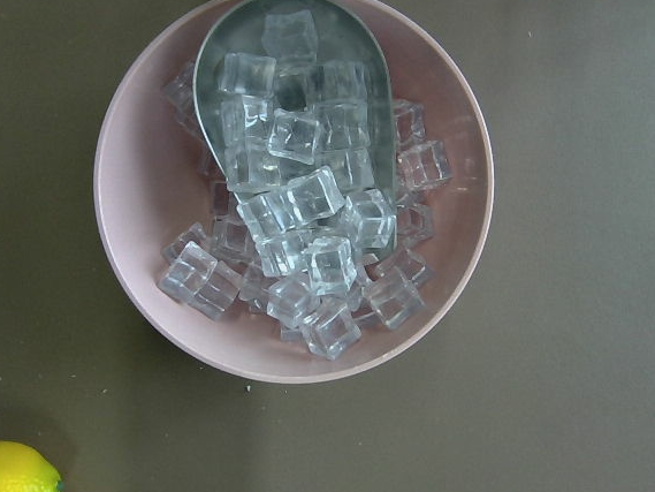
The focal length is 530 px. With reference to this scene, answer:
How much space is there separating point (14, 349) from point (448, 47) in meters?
0.363

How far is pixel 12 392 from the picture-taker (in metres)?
0.363

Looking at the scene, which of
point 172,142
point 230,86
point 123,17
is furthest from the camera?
point 123,17

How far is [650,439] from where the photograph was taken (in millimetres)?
365

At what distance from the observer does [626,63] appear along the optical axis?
1.191 ft

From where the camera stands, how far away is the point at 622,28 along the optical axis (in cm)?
36.3

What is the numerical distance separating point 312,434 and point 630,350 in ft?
0.731

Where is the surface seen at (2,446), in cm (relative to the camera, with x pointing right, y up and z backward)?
(-20.6, -12.7, -33.4)

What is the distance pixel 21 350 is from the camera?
0.363 metres

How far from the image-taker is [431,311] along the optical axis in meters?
0.272

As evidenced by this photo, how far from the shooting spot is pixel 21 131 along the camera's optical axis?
0.363 m

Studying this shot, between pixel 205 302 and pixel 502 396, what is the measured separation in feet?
0.690

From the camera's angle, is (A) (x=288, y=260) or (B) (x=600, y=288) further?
(B) (x=600, y=288)

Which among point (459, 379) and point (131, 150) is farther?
point (459, 379)

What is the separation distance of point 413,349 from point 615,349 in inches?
5.36

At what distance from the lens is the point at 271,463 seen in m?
0.364

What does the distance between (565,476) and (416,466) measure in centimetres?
10.1

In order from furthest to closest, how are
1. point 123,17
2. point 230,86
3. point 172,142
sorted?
point 123,17 → point 172,142 → point 230,86

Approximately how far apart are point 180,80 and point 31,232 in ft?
0.539

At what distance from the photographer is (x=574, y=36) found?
0.363m

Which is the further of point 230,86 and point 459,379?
point 459,379

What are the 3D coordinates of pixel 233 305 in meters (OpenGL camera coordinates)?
(-0.057, -0.036, -0.318)

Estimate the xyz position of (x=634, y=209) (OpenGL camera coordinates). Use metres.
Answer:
(0.208, 0.025, -0.364)
